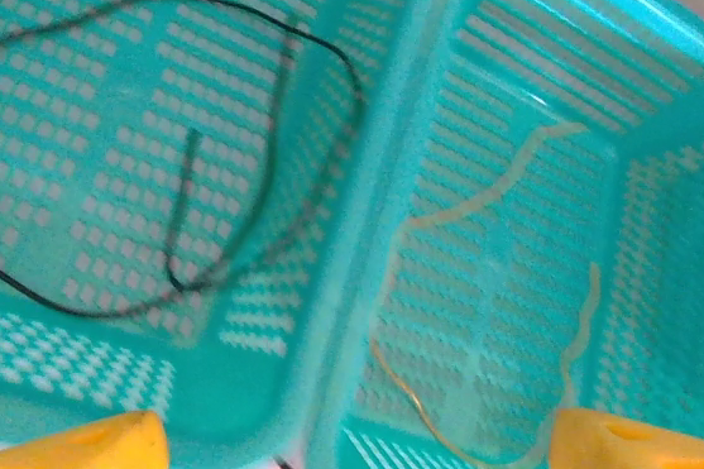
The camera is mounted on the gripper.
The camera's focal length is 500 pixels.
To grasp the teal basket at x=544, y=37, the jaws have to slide right.
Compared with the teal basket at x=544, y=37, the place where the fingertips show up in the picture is lower.
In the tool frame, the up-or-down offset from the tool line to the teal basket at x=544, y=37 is 5.7 cm up.
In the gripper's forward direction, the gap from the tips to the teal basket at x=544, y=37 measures 31.7 cm.
